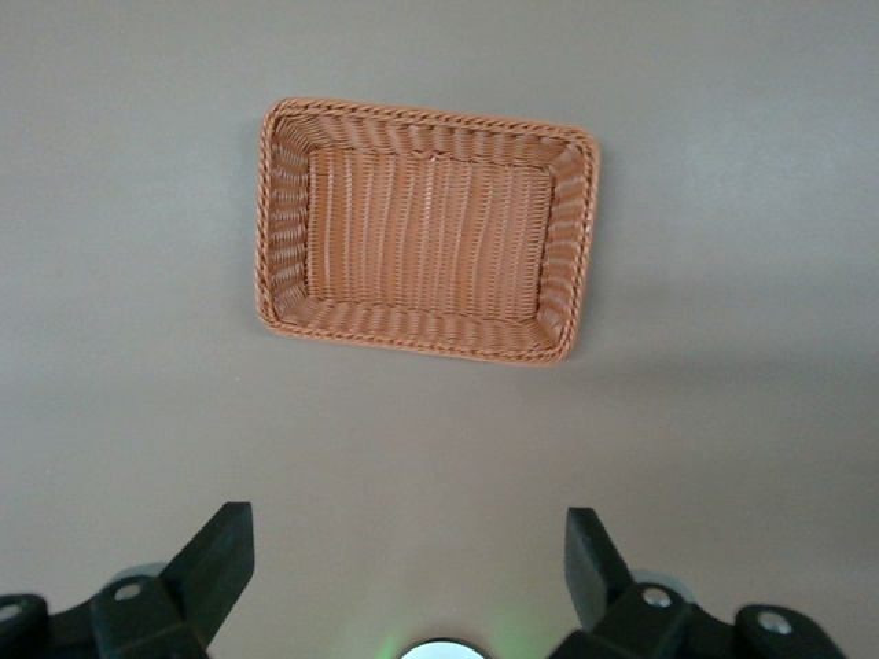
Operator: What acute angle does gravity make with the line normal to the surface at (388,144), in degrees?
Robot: Around 62°.
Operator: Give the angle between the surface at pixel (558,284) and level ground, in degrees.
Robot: Around 66°.
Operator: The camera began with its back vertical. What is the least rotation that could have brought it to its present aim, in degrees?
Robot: Around 79°.
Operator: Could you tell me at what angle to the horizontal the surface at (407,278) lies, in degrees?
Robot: Around 1°.
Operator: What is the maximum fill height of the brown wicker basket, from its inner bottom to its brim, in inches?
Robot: Around 2 inches.
